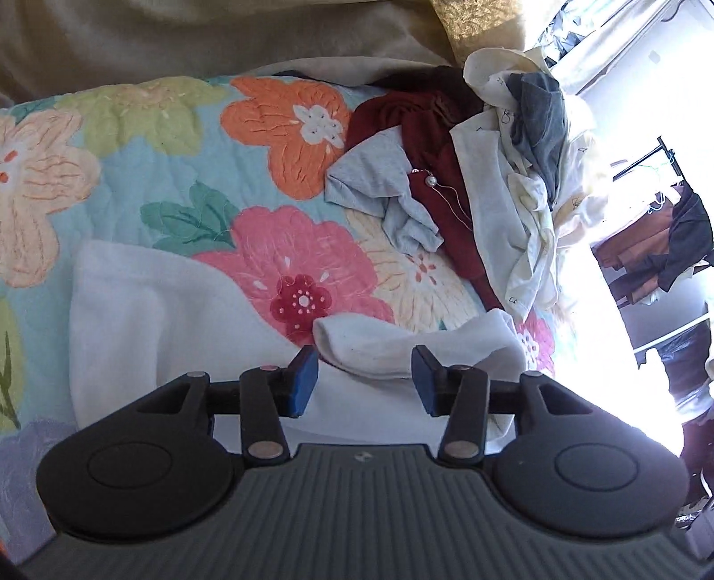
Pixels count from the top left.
what is distance of the clothes rack at pixel 637,163 to the camera
(A) 100 cm
(B) 900 cm
(C) 432 cm
(D) 208 cm
A
What is the depth value of the bright floral quilt at pixel 188,179?
(A) 36 cm
(B) 20 cm
B
which one closer to camera, the surface at 84,296 or the surface at 354,224?
(A) the surface at 354,224
(B) the surface at 84,296
B
Estimate how far from the lens the surface at 301,165 is.
(A) 14 cm
(B) 3 cm
(C) 27 cm
(D) 7 cm
C
How far away does the surface at 520,227 sit from the point where this was shot?
(A) 21 cm
(B) 32 cm
(C) 51 cm
(D) 13 cm
B
Depth reading at the surface at 605,56?
(A) 83 cm
(B) 166 cm
A
What's the z-distance of the surface at 451,124 from the camera?
(A) 16 cm
(B) 33 cm
B
So how far away from us is the surface at 234,195 in this picture?
(A) 22 cm
(B) 11 cm
A
